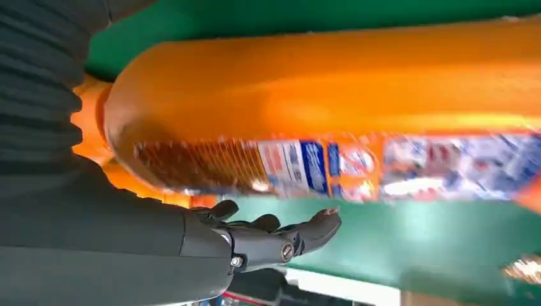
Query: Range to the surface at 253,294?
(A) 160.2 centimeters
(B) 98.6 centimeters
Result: B
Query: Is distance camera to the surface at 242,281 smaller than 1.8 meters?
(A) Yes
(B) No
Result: A
